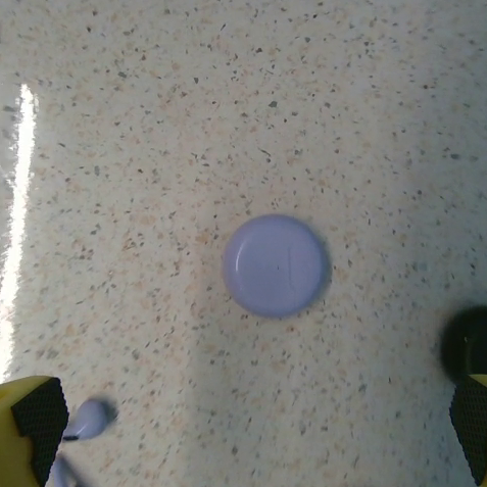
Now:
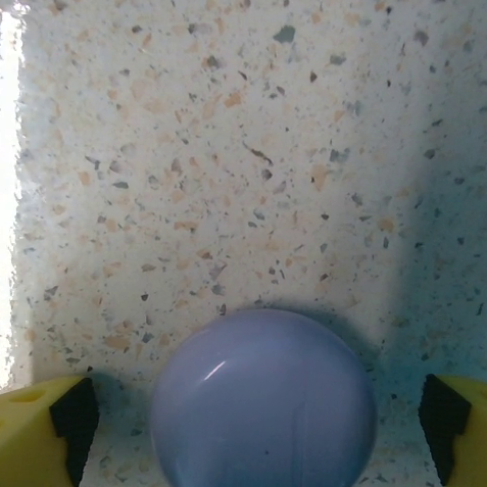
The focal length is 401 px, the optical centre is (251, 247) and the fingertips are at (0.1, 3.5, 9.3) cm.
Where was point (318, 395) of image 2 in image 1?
[297, 243]
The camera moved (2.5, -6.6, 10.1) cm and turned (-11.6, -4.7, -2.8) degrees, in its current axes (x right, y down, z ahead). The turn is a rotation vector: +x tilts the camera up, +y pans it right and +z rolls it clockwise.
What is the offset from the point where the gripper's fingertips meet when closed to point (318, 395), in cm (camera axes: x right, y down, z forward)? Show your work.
Match in image 1: (297, 243)
Lens distortion: small
Corrected for the turn = (297, 243) rotated by (11.6, 4.7, 2.8) degrees = (334, 163)
Parallax in y = 163 − 395 = -232 px
Pixels from centre = 163 − 247 = -84 px
Depth = (focal length × move down − pixels from centre × move ahead) ÷ parallax = (401 × (-6.6) − (-84) × 10.1) ÷ (-232) = (-2646.6 − (-848.4)) ÷ (-232) = -1798.2 ÷ (-232) = 7.8 cm
Right of the camera = (x − centre x) × depth ÷ focal length = (318 − 251) × 7.8 ÷ 401 = 1.3 cm
Down from the camera = (y − centre y) × depth ÷ focal length = (395 − 247) × 7.8 ÷ 401 = 2.9 cm
From the fingertips = (right, down, depth) − fingertips = (1.3, 2.9, 7.8) − (0.1, 3.5, 9.3) = (1.2, -0.6, -1.5) cm
Between the fingers? maybe
